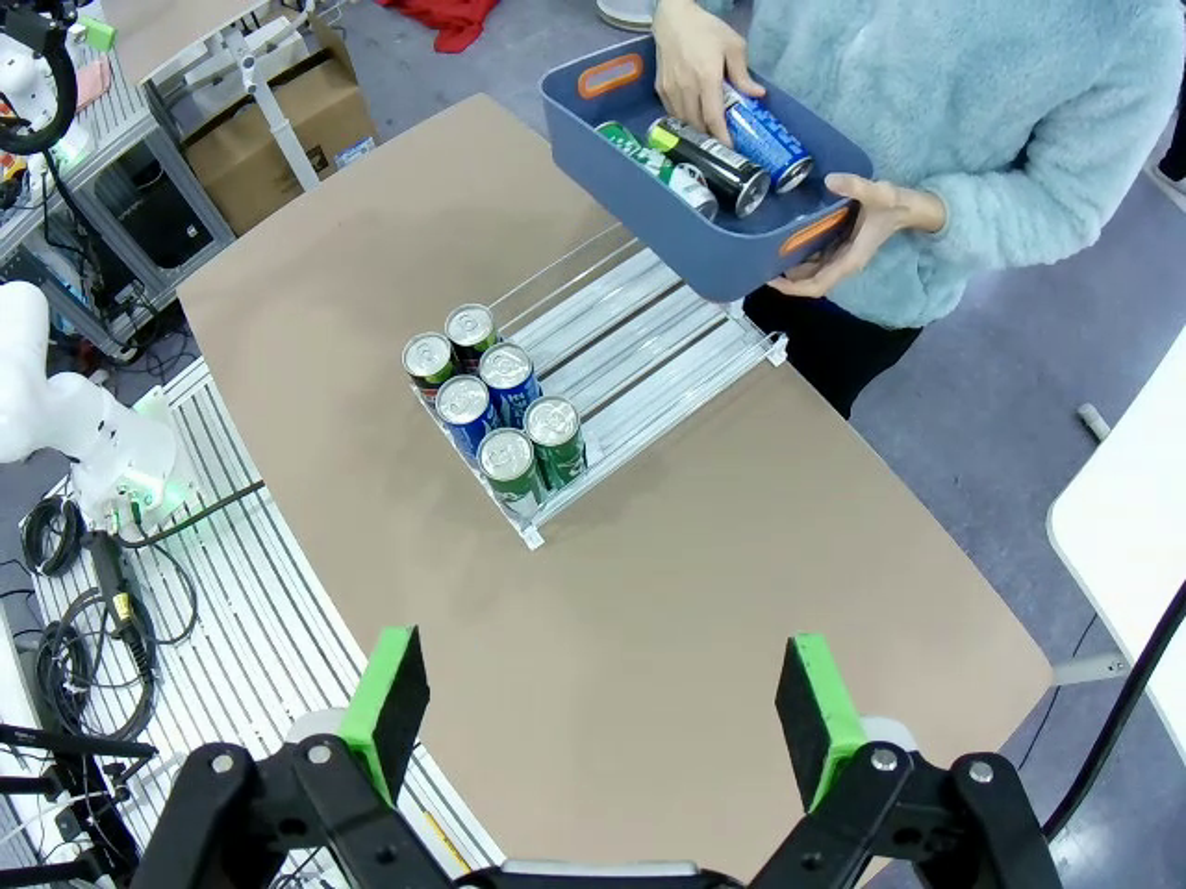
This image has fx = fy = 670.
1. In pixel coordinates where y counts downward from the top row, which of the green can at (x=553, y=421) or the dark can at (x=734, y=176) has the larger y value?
the green can
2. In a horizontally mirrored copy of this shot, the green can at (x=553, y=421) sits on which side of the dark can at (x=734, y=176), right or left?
right
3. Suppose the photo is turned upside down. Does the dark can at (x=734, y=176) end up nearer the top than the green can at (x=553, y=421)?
no
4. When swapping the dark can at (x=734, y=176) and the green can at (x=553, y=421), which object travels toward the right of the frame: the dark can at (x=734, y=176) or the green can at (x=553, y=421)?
the green can
